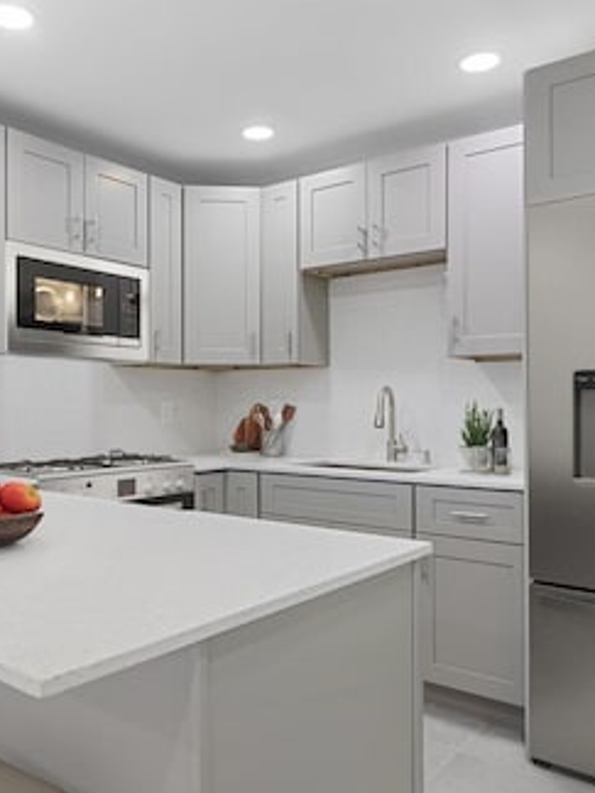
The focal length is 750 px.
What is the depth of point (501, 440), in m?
3.27
